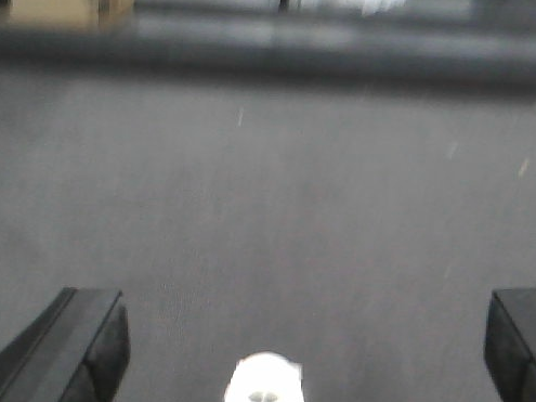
**State the distance between the gripper fingertips and the white-ended valve. Give it in centimeters. A rough figure will do.**
24

